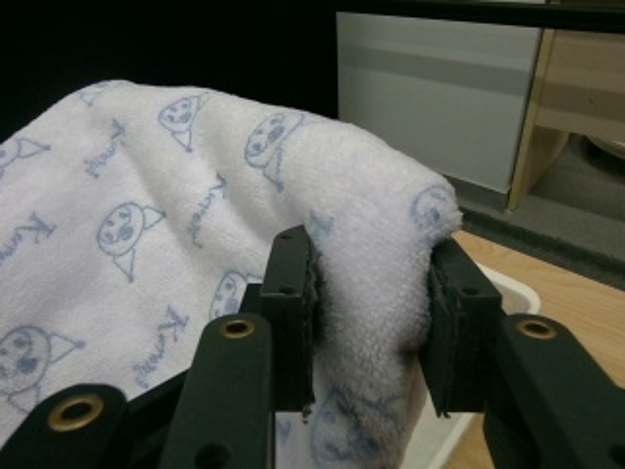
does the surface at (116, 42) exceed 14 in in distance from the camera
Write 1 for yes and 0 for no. 1
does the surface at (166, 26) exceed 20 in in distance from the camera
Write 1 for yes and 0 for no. 1
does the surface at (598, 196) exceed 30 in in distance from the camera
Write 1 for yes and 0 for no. 1
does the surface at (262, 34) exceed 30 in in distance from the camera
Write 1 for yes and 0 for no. 1
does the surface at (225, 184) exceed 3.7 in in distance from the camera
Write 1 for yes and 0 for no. 1
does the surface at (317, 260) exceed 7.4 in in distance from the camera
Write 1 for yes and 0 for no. 0
